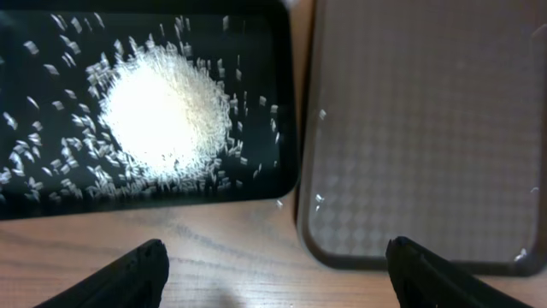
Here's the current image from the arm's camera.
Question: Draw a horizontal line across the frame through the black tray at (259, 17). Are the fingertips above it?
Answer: nope

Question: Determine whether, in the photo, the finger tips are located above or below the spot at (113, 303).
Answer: above

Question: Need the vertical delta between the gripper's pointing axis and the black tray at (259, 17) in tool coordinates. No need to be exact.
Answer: 7 cm up

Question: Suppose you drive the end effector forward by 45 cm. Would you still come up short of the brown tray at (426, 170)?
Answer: nope

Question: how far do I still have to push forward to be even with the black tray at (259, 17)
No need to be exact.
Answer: 24 cm

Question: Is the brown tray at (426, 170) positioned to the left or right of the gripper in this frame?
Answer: right

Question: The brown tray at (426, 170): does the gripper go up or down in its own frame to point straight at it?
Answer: down

